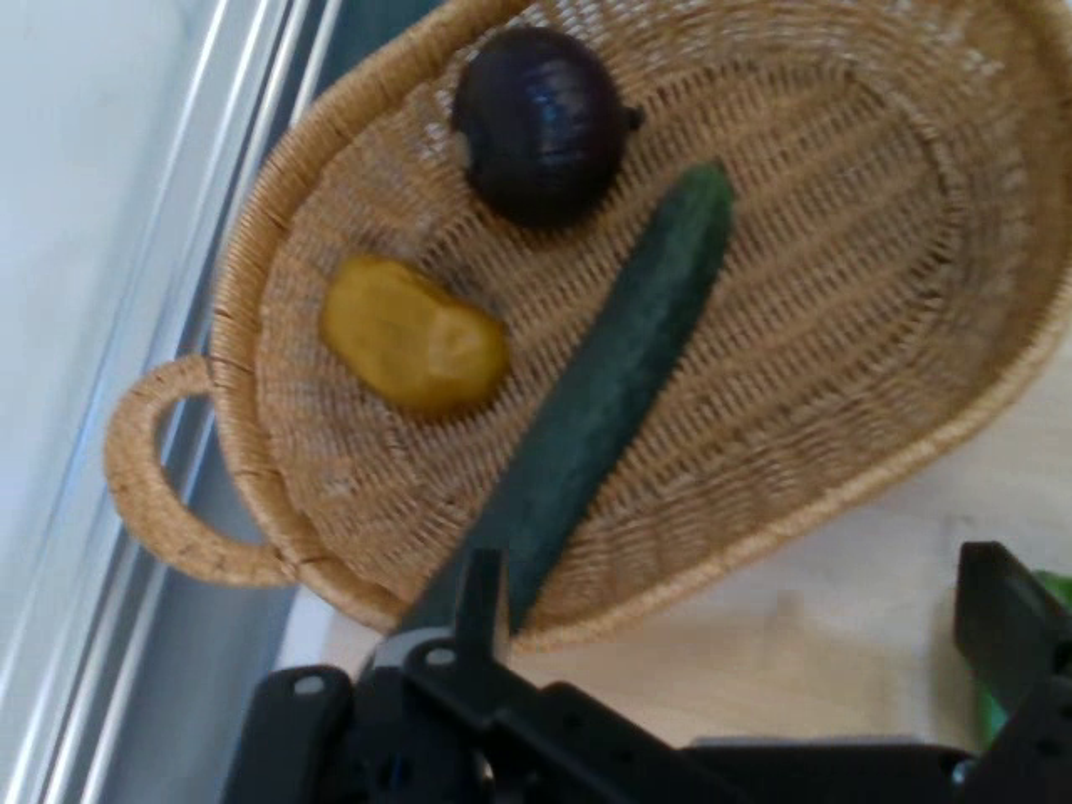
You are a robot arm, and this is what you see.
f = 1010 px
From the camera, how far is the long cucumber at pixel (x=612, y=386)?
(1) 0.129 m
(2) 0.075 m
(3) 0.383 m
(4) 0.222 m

3

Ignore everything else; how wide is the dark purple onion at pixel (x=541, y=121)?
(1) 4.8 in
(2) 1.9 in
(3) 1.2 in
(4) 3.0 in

4

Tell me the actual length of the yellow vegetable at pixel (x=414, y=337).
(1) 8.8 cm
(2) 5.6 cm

1

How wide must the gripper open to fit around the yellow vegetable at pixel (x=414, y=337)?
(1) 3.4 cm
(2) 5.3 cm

2

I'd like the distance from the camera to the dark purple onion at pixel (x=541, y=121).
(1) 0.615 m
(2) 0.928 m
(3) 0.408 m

3

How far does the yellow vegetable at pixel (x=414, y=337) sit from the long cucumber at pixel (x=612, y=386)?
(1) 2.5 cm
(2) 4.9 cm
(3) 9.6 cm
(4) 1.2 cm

3

